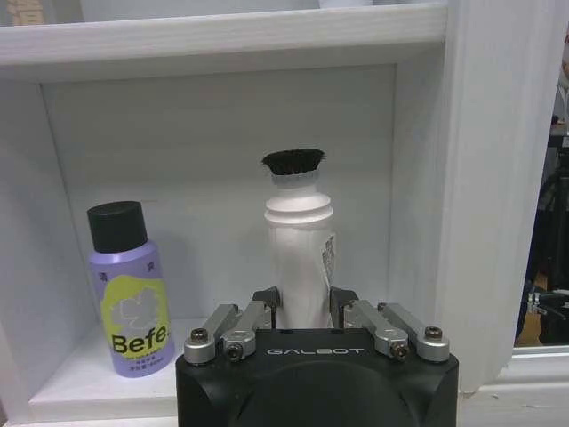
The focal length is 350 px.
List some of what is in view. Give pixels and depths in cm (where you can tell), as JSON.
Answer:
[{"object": "white bottle", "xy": [300, 258]}, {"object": "purple bottle", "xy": [132, 294], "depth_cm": 21.2}]

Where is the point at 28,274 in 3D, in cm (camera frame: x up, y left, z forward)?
(-3.7, 16.8, 22.6)

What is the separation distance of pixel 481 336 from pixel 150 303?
199 millimetres

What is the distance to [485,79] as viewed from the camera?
0.523 feet

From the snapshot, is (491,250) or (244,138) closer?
(491,250)

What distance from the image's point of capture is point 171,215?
26.9 cm

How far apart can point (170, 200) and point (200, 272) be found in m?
0.063

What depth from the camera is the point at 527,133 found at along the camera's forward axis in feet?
0.549

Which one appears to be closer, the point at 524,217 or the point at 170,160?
the point at 524,217

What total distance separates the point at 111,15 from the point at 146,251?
0.547 feet

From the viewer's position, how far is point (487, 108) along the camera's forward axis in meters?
0.163

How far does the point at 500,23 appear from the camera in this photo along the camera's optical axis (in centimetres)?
15.2

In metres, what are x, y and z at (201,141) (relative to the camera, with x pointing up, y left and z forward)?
(0.056, 0.062, 0.254)

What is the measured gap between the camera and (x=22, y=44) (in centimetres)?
16.6

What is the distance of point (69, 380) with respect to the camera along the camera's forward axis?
23.8cm

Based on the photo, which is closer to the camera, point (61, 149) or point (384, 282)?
point (61, 149)

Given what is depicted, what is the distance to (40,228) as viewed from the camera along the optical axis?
0.239 m

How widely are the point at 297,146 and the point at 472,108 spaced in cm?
13.0
